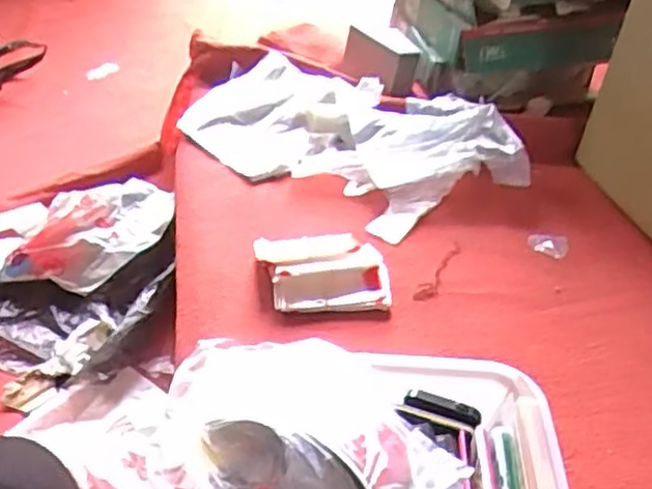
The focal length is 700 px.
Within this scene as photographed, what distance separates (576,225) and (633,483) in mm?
400

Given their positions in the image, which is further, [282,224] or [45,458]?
[282,224]

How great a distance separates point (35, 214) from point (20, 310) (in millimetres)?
196

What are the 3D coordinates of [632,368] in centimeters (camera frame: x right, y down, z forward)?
(31.0, 12.5, 70.0)

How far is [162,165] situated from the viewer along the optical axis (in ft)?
4.088

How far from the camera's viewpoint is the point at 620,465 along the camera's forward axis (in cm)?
60.8

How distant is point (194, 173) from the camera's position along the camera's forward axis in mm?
968

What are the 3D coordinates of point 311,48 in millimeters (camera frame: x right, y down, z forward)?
(-28, -375, 1333)

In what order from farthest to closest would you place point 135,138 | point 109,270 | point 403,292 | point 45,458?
point 135,138
point 109,270
point 403,292
point 45,458

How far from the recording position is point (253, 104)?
1095mm

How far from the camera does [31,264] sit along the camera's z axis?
1013 millimetres

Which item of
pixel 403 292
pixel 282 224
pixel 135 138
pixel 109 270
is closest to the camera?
pixel 403 292

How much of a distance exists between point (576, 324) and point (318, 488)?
42.7 centimetres

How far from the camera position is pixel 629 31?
96.3 cm

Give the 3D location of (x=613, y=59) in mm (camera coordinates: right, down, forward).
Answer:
(425, -274, 1028)

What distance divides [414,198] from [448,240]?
0.317 ft

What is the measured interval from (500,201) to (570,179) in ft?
0.367

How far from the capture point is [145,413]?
2.804ft

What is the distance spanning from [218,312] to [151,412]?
19.1 cm

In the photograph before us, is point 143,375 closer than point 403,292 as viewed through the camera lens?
No

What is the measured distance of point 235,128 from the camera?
104.1 centimetres

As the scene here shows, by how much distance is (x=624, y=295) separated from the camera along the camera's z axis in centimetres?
79.3

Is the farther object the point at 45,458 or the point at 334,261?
the point at 334,261
